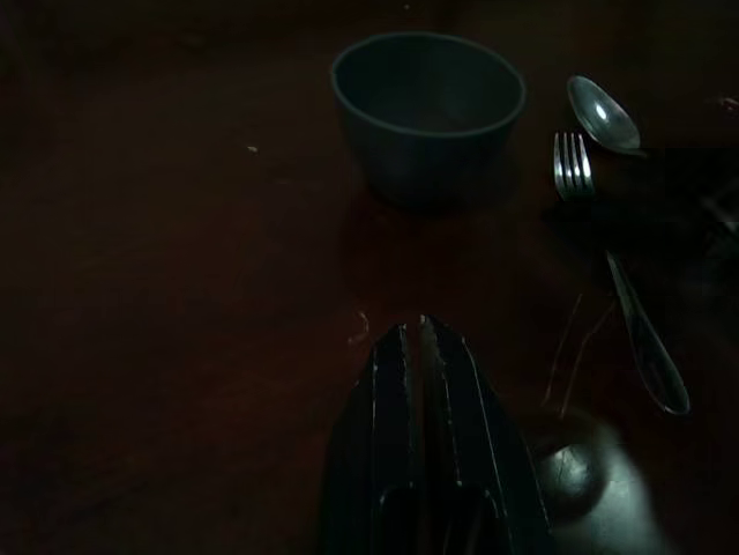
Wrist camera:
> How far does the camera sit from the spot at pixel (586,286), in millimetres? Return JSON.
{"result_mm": 256}
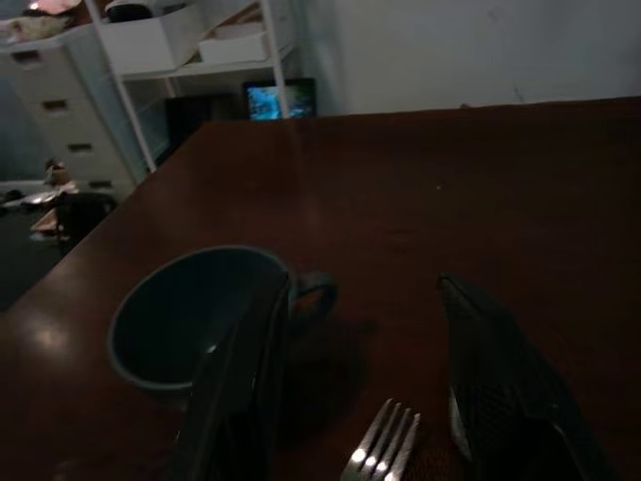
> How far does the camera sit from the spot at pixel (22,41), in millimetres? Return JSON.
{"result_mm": 1233}
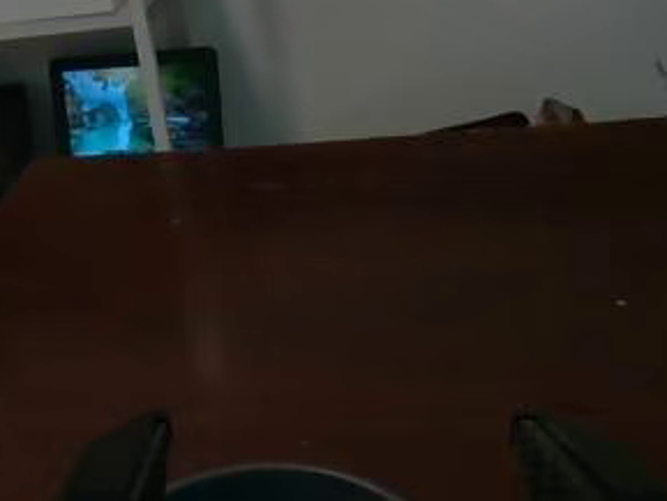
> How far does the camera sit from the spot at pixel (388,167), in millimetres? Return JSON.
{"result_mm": 579}
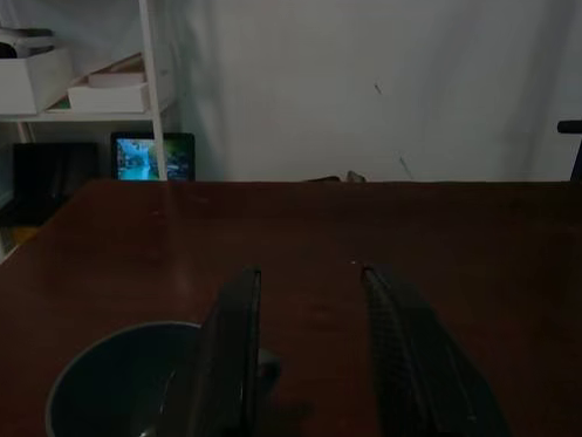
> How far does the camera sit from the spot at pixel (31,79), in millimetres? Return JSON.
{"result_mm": 1181}
